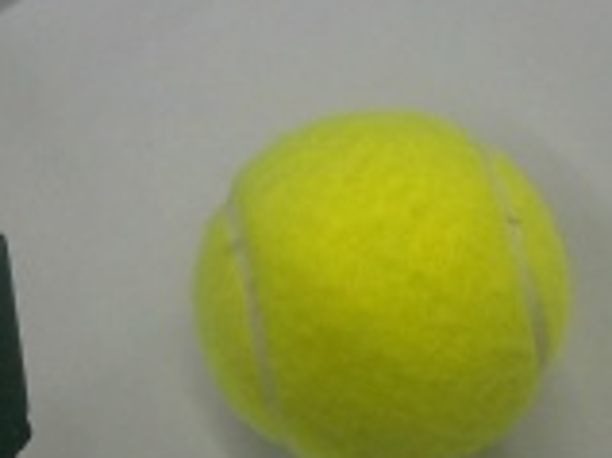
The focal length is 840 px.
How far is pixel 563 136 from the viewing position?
0.205 metres

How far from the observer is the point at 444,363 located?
0.412 ft

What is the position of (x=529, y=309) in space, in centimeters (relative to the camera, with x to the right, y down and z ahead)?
(3.5, 1.3, 13.2)

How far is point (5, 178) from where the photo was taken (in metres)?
0.236

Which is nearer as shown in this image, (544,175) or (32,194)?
(544,175)

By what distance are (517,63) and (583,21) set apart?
0.021m

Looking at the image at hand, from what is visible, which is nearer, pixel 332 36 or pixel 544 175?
pixel 544 175

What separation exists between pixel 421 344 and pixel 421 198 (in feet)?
0.073

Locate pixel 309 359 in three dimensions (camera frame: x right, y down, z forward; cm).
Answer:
(0.1, 2.0, 12.7)

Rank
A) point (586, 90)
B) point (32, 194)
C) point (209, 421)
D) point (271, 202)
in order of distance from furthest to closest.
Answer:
point (32, 194)
point (586, 90)
point (209, 421)
point (271, 202)

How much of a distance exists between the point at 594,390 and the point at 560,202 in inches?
1.83

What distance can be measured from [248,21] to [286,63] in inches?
0.84

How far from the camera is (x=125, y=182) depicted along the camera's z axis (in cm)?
22.6

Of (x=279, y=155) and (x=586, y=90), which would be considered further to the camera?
(x=586, y=90)

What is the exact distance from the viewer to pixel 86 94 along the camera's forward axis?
0.246m

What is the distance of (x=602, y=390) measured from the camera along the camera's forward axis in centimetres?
17.1

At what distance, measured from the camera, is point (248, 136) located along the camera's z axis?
0.739 feet

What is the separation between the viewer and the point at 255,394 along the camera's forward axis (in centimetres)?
13.7

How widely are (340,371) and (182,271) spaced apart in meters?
0.090

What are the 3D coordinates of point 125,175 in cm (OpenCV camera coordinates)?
(-4.9, -1.4, 22.8)

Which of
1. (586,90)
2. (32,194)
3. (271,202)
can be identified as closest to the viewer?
(271,202)

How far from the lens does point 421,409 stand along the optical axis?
12.8cm

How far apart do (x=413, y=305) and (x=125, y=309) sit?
0.102m
